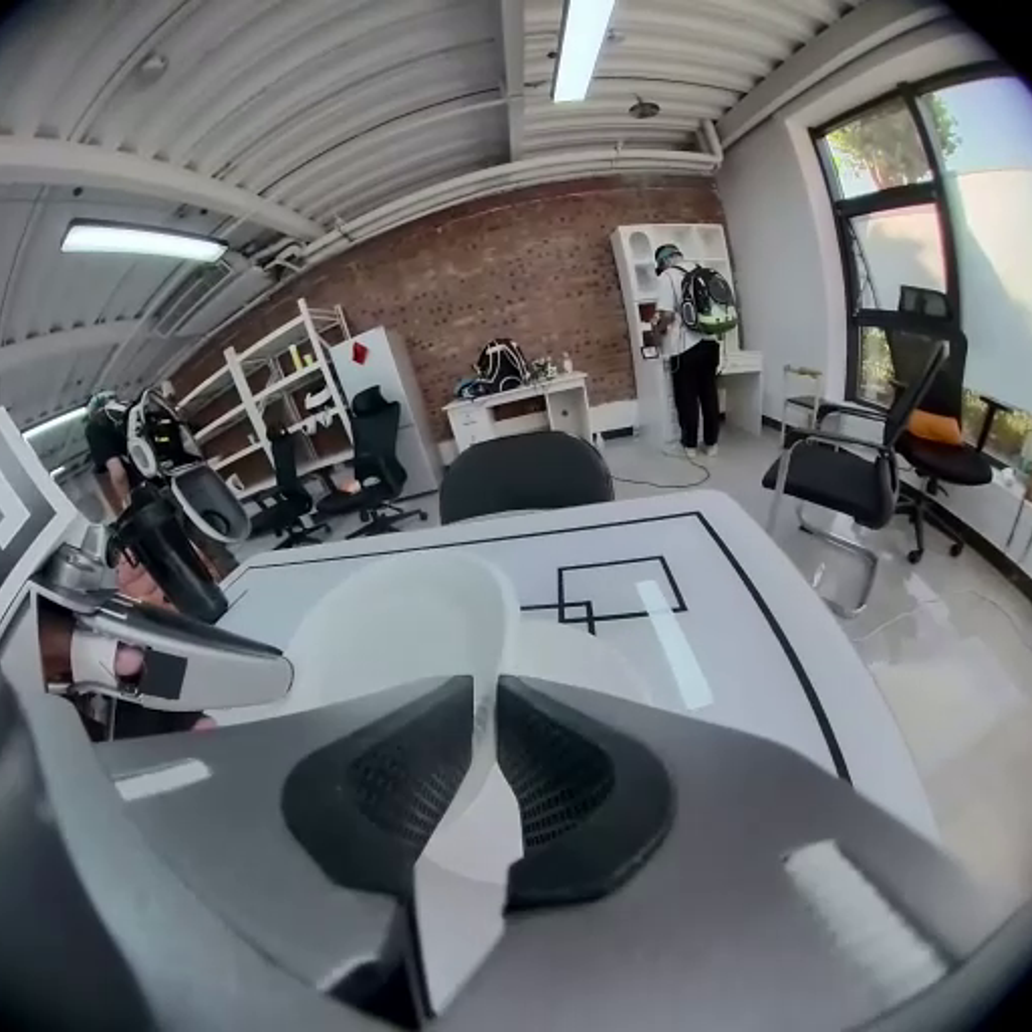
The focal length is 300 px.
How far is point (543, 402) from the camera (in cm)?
275.3
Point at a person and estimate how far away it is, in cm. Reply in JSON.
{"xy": [694, 339], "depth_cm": 166.6}
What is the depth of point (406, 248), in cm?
215.6
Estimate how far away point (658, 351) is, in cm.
207.6
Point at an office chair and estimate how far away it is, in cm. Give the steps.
Pixel: (527, 474)
Edges: (441, 483), (603, 461)
Size in the image = √((603 - 441)² + (483 - 461)²) = 163 px
Actual size ≈ 40.3 cm
Distance from the camera = focal length · actual size / size in the image = 300 · 40.3 / 163 = 74.2 cm
